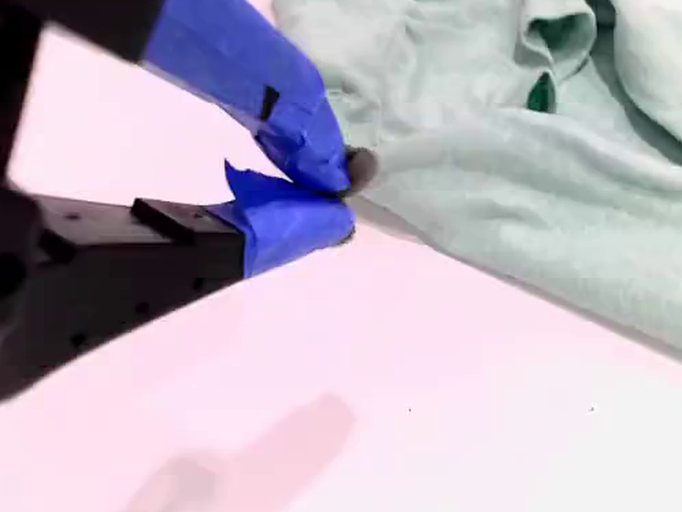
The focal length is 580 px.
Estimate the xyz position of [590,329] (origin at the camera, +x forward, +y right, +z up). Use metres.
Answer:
(0.175, 0.076, -0.025)

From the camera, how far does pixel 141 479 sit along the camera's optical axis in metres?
0.185

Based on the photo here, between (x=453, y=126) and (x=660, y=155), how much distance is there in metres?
0.079

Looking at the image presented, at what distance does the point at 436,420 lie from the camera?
0.172 metres

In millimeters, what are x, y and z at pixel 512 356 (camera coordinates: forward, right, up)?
(176, 52, -33)

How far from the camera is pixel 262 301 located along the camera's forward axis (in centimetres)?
20.8

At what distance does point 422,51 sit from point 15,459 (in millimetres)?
207

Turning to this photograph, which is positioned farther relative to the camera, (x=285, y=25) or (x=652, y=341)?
(x=285, y=25)

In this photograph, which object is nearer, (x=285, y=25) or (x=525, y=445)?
(x=525, y=445)

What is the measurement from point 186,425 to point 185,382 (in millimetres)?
15

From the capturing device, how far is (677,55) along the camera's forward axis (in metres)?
0.200

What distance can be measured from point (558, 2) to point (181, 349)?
0.630ft

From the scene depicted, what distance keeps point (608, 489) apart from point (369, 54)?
178 mm

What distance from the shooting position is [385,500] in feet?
0.540

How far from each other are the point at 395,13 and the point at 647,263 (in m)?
0.148

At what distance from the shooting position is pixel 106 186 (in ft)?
0.843

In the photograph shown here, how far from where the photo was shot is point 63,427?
0.199 meters

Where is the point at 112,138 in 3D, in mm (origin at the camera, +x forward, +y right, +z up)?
(270, -99, 57)

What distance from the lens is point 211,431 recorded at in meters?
0.187

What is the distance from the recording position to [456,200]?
0.186 metres
